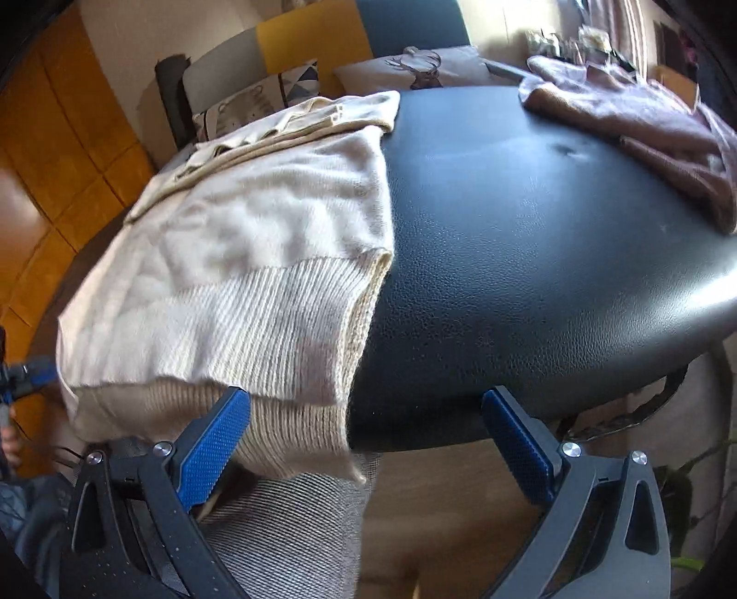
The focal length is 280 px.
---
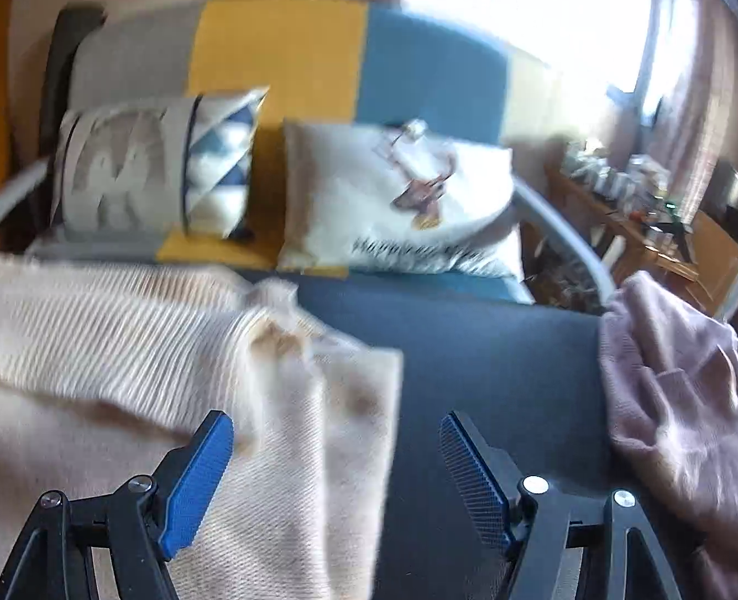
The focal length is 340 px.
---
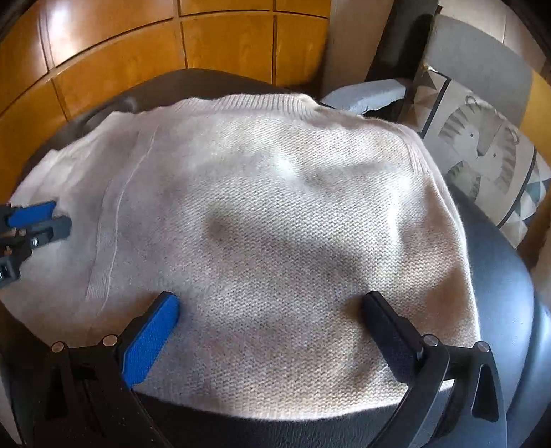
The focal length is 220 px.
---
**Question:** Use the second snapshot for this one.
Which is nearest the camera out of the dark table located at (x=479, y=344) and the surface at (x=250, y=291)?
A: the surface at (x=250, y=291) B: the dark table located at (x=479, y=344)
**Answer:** A

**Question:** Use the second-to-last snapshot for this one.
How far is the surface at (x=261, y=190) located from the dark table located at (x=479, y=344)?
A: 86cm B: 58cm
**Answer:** B

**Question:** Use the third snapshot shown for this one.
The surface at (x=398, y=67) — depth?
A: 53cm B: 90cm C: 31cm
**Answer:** A

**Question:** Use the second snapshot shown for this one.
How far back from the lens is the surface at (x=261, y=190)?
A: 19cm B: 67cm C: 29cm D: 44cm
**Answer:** B

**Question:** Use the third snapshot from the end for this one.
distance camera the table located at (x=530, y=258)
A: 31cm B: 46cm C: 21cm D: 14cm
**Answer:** D

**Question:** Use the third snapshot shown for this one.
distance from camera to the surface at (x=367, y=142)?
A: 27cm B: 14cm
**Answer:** B

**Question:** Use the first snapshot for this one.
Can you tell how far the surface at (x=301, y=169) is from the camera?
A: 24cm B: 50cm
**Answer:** A

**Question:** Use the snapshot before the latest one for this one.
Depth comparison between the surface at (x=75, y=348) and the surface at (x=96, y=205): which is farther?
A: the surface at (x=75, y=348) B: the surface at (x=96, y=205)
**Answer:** B

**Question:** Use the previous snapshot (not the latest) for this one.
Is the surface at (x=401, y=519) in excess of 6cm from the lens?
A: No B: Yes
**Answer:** B

